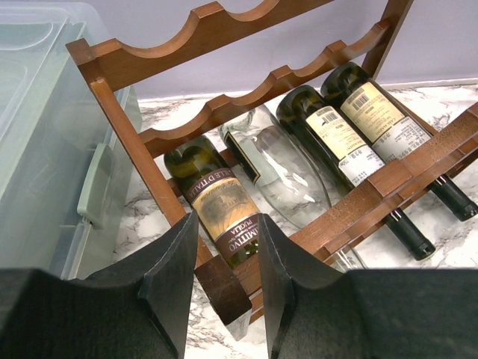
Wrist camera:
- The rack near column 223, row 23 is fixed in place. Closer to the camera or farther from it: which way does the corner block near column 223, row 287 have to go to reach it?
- farther
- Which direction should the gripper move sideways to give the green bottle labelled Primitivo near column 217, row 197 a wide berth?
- right
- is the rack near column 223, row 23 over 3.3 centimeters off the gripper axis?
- no
